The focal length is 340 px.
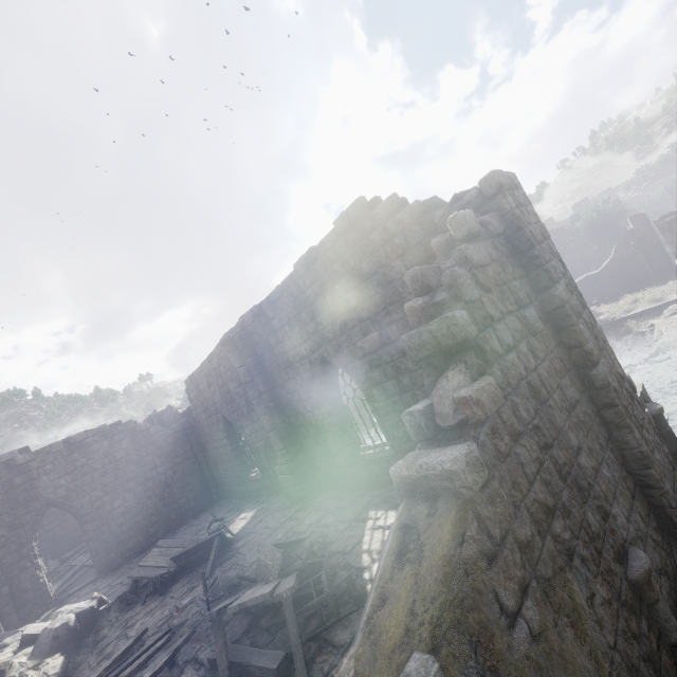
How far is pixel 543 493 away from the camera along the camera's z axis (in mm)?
3658

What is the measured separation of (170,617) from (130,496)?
10992 mm

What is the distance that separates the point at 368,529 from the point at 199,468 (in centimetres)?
1497

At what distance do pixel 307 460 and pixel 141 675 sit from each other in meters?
6.86

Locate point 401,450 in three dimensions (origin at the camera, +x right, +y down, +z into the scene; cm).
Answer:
(168, 299, 905)

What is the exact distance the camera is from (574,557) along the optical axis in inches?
139

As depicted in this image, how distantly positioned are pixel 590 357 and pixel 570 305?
904 millimetres

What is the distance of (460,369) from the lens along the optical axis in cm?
379

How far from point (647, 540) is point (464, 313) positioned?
448cm

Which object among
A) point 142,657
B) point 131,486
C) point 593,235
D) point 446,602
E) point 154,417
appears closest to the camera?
point 446,602

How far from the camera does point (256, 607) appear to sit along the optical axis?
22.8 feet

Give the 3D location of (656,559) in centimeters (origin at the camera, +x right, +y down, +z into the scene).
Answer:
(453, 315, 483)

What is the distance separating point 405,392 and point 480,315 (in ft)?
14.7

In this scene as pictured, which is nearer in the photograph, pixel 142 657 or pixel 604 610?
pixel 604 610

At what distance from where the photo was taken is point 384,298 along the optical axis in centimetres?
820

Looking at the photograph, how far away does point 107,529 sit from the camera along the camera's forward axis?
53.4 feet

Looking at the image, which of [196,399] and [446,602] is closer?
[446,602]

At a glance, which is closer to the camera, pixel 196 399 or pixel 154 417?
pixel 196 399

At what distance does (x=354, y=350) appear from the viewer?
9.24m

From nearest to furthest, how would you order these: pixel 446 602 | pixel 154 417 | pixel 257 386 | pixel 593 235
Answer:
1. pixel 446 602
2. pixel 257 386
3. pixel 154 417
4. pixel 593 235

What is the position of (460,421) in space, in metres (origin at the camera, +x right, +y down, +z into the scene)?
(1.28, 0.87, 3.56)

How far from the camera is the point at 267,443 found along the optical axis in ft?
46.4

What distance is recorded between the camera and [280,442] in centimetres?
1246
